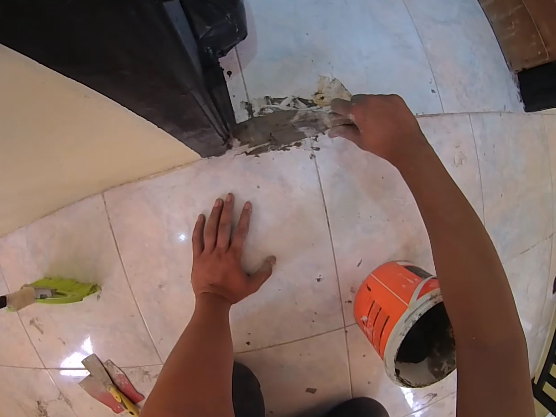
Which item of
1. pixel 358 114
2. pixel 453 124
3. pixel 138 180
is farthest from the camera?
pixel 453 124

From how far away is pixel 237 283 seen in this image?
0.453 metres

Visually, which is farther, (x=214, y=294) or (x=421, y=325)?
(x=421, y=325)

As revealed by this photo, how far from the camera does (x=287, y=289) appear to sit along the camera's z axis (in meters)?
0.506

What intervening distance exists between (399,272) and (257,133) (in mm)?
348

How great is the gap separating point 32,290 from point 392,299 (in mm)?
601

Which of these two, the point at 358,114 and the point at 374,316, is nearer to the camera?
the point at 358,114

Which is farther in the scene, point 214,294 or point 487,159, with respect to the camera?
point 487,159

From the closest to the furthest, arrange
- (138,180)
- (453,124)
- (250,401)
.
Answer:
(250,401) < (138,180) < (453,124)

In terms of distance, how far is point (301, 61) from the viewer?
17.89 inches

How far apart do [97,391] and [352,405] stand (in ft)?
2.025

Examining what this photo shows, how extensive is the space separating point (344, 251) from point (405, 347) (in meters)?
0.235

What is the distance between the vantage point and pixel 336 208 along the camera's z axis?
50.4 cm

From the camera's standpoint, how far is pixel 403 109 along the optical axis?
1.120 ft

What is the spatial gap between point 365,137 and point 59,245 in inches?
23.49

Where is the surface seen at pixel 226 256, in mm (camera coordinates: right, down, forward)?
(-86, 79, 457)

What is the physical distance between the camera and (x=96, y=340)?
0.475m

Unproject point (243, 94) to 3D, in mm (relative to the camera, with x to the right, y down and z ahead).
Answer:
(-58, -197, 454)

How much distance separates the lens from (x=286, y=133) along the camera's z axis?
0.456 meters

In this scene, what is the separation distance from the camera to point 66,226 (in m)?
0.448

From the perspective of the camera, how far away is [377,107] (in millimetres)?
344

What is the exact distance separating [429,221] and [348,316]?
0.308 meters

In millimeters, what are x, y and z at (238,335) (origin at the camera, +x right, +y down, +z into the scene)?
(-75, 247, 505)
